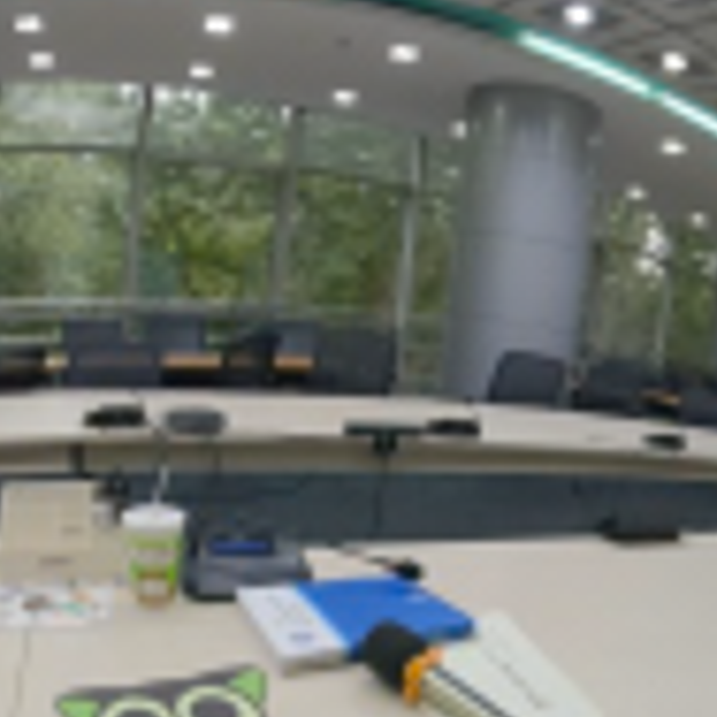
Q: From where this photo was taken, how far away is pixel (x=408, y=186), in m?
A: 6.37m
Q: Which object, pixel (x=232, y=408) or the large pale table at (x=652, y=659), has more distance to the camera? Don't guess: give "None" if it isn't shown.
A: pixel (x=232, y=408)
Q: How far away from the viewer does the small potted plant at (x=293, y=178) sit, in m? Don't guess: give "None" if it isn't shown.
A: None
